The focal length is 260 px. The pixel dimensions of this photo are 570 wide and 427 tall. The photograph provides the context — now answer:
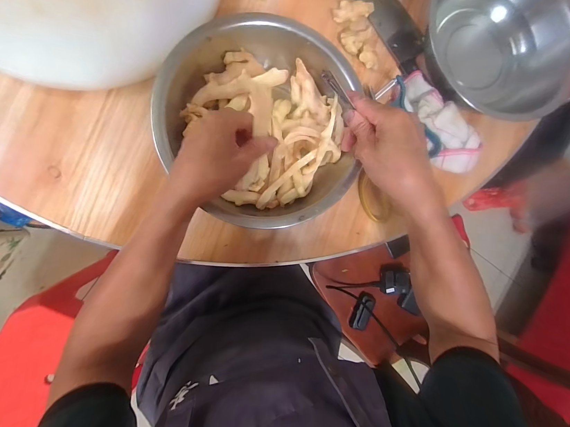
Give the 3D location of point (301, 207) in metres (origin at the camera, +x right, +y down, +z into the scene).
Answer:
(0.025, -0.010, 0.389)

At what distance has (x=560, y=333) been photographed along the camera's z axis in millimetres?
1121

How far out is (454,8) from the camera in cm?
45.0

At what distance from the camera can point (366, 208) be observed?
44.7 cm

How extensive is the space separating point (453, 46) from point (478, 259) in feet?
4.21

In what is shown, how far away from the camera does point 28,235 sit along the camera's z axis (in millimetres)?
960

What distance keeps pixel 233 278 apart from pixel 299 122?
294 millimetres

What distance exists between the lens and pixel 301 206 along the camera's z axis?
0.39m

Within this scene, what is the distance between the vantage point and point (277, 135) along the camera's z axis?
0.39 meters

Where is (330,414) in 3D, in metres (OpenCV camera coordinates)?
(0.040, 0.173, 0.225)

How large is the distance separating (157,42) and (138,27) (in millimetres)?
33

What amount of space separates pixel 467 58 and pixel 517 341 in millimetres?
1336

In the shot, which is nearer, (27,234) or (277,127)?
(277,127)

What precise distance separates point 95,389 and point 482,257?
167.5cm

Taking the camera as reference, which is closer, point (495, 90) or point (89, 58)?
point (89, 58)

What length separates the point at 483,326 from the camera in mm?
336

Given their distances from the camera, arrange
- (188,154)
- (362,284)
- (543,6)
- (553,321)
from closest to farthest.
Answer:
(188,154)
(543,6)
(362,284)
(553,321)

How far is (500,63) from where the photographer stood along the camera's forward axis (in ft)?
1.57

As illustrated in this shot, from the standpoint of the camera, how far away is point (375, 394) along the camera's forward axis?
262 millimetres

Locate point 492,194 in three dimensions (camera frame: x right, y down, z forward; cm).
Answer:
(102.1, -9.1, 127.9)

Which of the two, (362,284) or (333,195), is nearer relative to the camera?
(333,195)

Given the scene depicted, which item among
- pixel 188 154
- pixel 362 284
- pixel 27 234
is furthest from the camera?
pixel 27 234

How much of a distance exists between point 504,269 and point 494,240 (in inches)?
5.96
